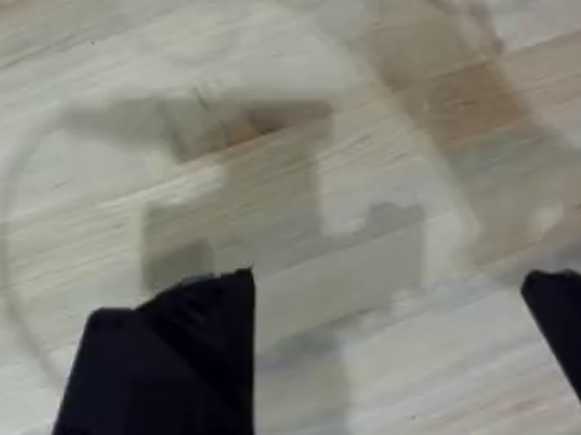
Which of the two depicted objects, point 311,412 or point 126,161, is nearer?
point 126,161

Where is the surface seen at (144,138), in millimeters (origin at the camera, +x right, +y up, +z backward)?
(-96, 52, -390)

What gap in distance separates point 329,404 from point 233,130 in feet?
0.68

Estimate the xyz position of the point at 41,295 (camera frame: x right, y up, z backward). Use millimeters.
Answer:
(-166, -52, -386)

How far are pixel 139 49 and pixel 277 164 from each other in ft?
0.38

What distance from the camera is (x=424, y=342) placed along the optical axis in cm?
43.5

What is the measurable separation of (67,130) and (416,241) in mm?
249

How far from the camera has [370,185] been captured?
41.9 cm

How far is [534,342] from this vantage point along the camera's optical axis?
1.474 ft

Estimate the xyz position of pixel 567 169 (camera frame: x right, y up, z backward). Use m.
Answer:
(0.198, 0.034, -0.443)

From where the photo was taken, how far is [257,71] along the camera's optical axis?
1.312ft

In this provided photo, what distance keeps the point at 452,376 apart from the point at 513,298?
2.85 inches

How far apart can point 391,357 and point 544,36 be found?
0.25 meters

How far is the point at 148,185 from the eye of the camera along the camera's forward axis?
393 millimetres

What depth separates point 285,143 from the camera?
40.7cm

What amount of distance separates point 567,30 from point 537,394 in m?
0.27

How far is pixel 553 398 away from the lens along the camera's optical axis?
456 mm

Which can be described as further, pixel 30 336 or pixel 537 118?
pixel 537 118

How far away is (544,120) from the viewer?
0.44m

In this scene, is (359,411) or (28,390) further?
(359,411)

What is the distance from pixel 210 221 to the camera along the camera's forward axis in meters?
0.40
